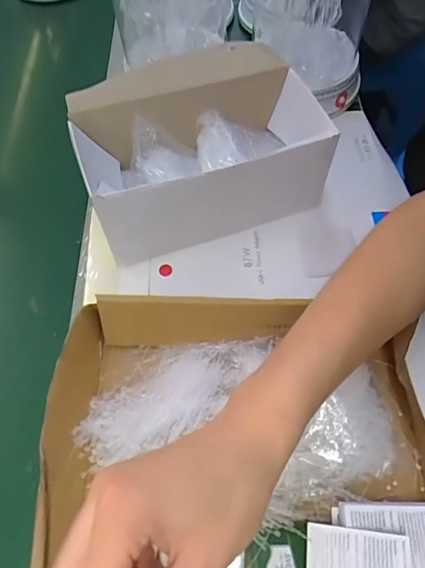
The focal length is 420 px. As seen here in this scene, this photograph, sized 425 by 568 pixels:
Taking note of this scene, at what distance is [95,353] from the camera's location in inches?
14.79

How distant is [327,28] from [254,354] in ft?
1.34

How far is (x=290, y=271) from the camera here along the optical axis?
432 millimetres

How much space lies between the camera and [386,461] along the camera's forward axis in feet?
1.07

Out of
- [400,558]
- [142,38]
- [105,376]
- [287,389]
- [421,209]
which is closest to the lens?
[287,389]

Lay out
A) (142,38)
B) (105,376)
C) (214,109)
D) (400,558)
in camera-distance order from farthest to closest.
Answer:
(142,38) → (214,109) → (105,376) → (400,558)

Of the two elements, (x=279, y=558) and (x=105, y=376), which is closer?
(x=279, y=558)

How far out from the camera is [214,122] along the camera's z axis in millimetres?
433

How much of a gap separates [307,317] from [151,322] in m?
0.14

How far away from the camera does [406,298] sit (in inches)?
12.45

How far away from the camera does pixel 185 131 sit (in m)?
0.45

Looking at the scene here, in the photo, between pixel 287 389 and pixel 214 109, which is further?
pixel 214 109

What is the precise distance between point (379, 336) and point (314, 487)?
0.412 ft

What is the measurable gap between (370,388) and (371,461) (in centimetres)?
5.6

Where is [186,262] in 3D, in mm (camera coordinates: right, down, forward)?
(-27, -22, 441)

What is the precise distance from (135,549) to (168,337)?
0.670 ft

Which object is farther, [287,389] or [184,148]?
[184,148]

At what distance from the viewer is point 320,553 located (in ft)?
0.99

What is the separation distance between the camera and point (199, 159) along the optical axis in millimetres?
436

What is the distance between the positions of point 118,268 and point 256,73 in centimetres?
23.7

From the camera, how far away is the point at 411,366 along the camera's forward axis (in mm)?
380

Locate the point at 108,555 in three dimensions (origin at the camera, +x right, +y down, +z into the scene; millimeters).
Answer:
(-44, 116, 180)

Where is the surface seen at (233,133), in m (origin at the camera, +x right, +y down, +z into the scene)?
(0.021, -0.153, 0.431)
